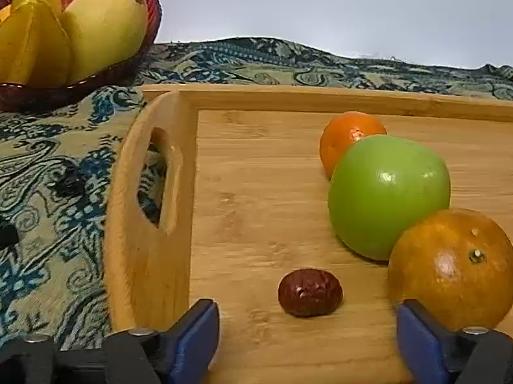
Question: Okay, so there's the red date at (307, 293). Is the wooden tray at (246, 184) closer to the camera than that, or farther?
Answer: farther

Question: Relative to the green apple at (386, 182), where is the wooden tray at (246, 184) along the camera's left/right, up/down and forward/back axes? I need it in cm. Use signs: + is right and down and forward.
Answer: -7.1, 0.0, 6.8

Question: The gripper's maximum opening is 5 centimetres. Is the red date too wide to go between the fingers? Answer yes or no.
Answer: no

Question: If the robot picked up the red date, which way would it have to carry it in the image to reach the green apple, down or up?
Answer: up

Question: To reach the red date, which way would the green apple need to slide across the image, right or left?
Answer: left

